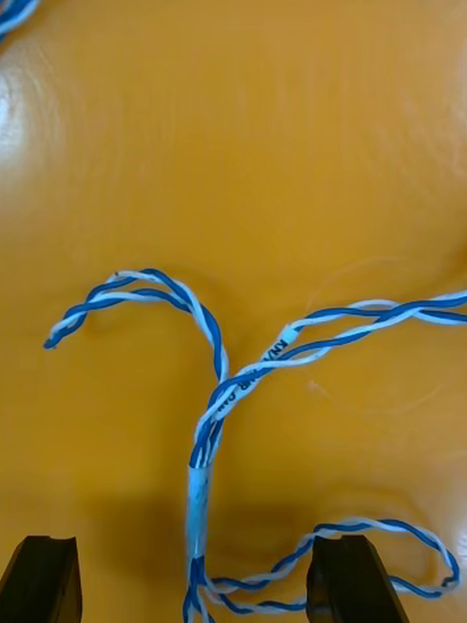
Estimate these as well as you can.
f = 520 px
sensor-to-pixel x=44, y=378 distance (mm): 107
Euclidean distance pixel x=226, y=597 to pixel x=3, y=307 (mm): 82
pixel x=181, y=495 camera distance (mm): 114
